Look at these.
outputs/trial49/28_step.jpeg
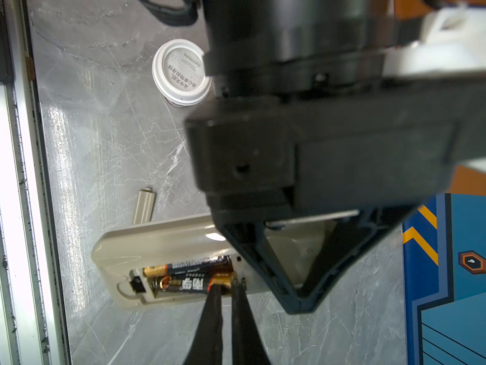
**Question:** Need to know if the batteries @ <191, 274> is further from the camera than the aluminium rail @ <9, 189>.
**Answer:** no

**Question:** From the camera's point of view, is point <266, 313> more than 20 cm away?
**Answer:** yes

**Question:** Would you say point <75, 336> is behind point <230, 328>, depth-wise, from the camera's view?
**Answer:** yes

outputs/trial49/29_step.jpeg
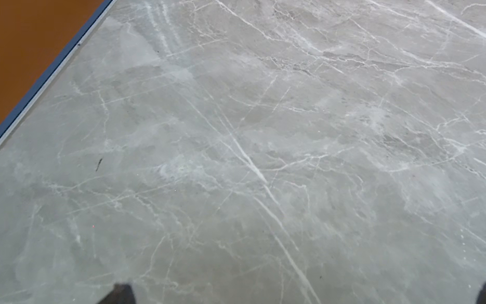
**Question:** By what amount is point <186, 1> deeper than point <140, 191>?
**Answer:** 12 cm

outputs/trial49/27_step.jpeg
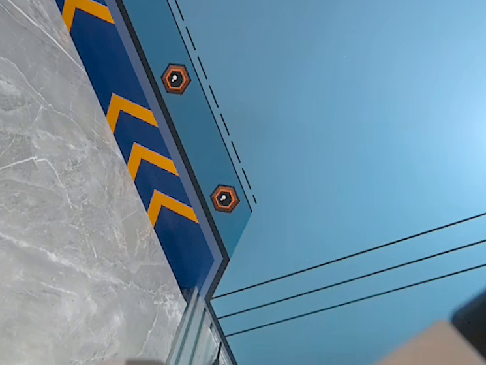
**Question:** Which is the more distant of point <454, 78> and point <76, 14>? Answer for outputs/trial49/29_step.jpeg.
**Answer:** point <76, 14>

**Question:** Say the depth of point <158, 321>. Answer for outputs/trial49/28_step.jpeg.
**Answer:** 31 cm

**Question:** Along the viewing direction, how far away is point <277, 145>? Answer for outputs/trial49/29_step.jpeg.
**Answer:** 22 cm

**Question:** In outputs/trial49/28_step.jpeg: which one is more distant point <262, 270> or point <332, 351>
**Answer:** point <332, 351>

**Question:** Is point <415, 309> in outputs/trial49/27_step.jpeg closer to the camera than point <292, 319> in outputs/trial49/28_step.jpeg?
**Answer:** no

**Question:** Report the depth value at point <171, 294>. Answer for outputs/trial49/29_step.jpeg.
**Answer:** 19 cm

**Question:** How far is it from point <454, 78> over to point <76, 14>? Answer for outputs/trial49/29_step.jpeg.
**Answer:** 35 cm

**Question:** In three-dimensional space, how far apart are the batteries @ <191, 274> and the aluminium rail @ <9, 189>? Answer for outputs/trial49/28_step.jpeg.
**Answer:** 30 cm

